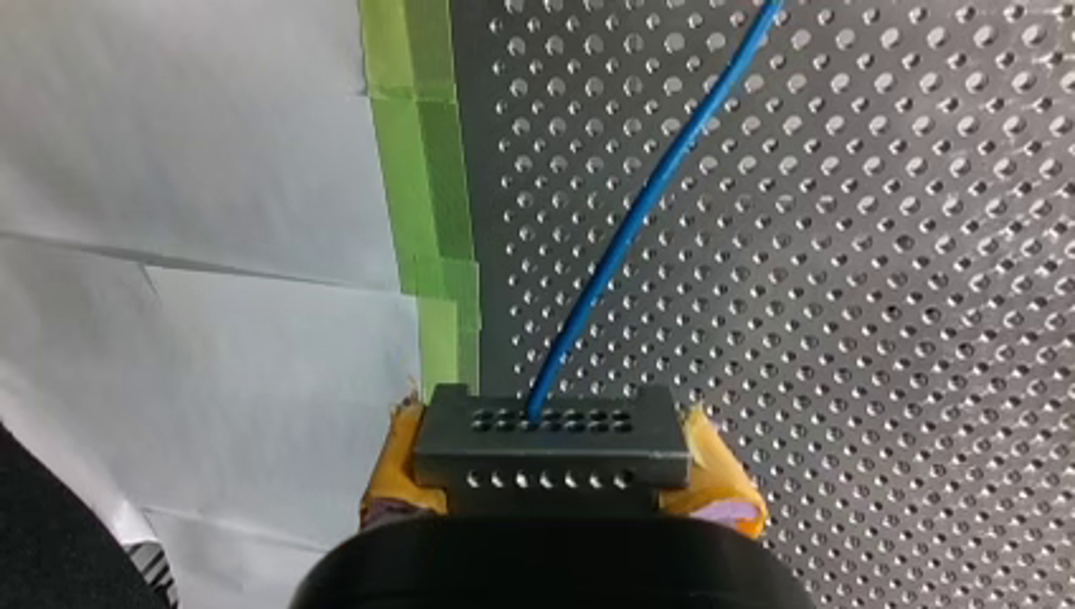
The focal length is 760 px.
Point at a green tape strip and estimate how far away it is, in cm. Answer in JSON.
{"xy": [434, 285], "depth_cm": 46.8}
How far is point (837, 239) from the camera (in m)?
0.40
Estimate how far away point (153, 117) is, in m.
0.47
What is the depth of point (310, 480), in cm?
58.2
